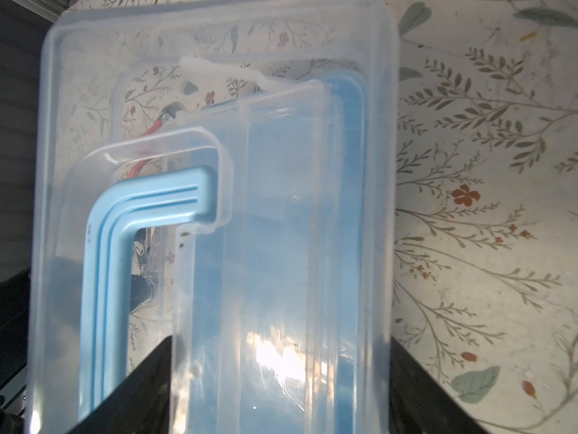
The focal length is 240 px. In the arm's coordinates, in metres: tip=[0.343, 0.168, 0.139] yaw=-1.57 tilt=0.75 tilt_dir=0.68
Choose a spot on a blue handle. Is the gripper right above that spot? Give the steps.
Blue handle: at (107, 244)
Spot straight below the gripper: (354, 289)
Error right in the picture ≈ -0.045 m
Error up in the picture ≈ 0.039 m
Picture right, in the arm's axes = (cos(yaw), sin(yaw)) = (cos(-1.57), sin(-1.57)) = (0.001, -1.000)
Picture up, in the arm's axes = (-sin(yaw), cos(yaw)) = (1.000, 0.001)
Move = error right × picture right + error up × picture up = -0.045 × (0.001, -1.000) + 0.039 × (1.000, 0.001) = (0.039, 0.045) m
New position = tip + move = (0.343, 0.168) + (0.039, 0.045) = (0.382, 0.213) m
Length of the move = √(0.039² + 0.045²) = 0.060 m
Lined up (within 0.02 m)? 0.060 ≥ 0.02, so no
